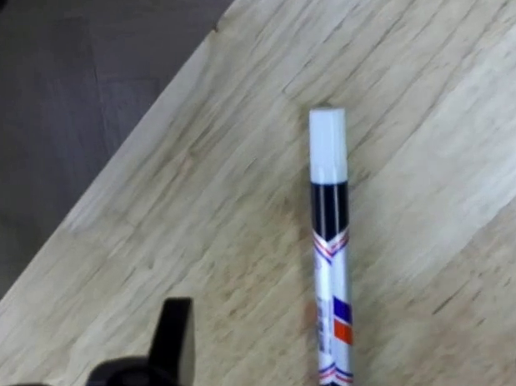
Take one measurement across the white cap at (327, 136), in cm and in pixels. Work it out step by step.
Real span ~ 2.9 cm
Endpoints: (326, 108), (329, 183)
Span in the image = sqrt((329 - 326)**2 + (183 - 108)**2) = 75 px
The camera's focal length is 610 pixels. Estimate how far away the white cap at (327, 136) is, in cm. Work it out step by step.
Distance from the camera = focal length * real span / span in the image = 610 * 2.9 / 75 = 23.6 cm
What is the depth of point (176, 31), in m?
0.887
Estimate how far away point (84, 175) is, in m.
0.955
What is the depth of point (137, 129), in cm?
24.7
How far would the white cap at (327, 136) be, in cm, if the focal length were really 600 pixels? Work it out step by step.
Distance from the camera = focal length * real span / span in the image = 600 * 2.9 / 75 = 23.2 cm
